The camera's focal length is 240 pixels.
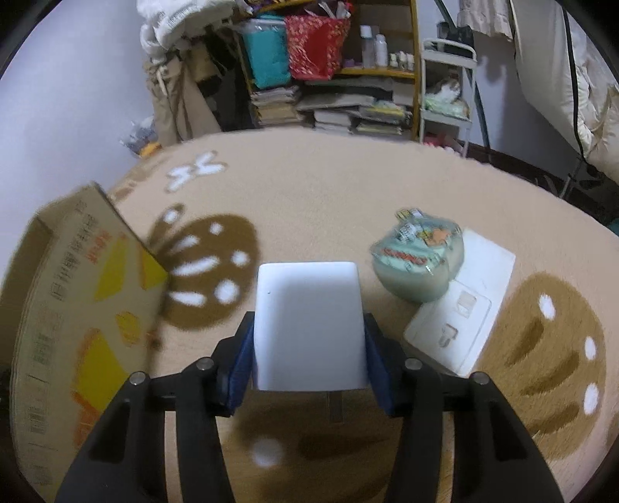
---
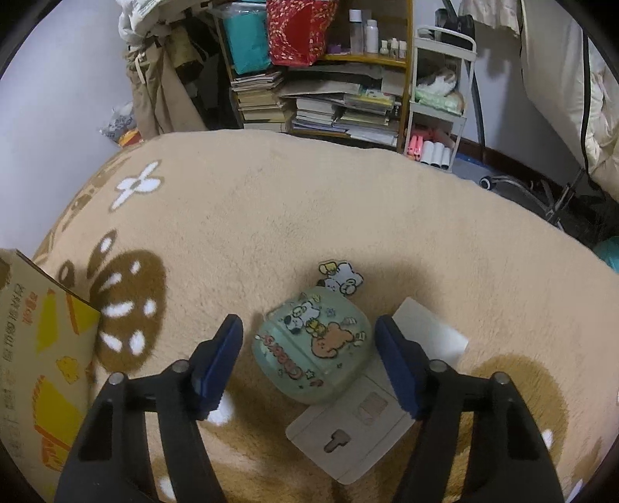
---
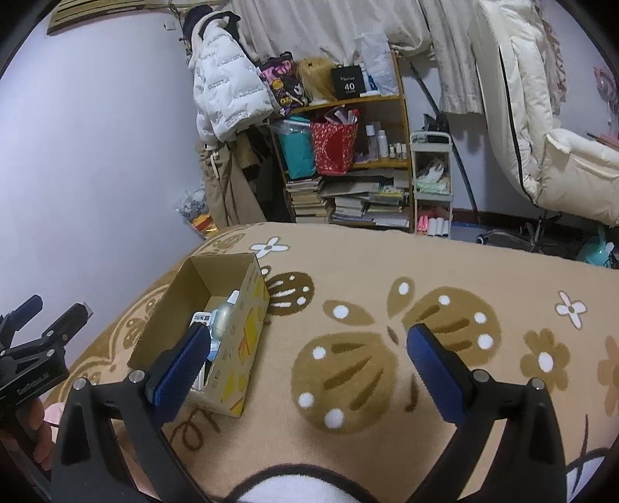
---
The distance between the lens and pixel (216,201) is 126.3cm.
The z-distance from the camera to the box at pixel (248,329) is 33.3cm.
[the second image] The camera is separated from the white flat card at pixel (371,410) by 9.9cm.
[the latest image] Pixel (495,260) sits 38.5cm from the camera.
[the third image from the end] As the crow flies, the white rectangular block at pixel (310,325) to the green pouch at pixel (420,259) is 7.2cm.
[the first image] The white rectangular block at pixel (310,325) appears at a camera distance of 10.2cm.
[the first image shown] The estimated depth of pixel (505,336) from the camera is 11.3cm.
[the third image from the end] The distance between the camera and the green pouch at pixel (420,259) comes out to 12.4cm.
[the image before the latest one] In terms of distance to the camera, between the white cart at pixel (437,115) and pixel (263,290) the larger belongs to the white cart at pixel (437,115).
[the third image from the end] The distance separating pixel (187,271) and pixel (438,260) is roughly 18.5cm.
